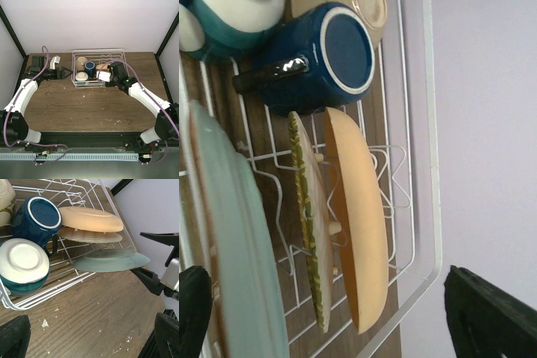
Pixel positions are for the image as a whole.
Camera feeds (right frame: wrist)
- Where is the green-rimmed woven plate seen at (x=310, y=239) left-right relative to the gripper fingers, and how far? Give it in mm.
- 10 millimetres to the left.
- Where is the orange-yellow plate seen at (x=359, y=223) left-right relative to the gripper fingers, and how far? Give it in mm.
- 19 millimetres to the right.
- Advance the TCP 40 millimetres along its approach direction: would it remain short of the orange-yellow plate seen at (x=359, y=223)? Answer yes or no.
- Yes.
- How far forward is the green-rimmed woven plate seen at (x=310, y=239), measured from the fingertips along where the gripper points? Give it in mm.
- Approximately 65 millimetres.
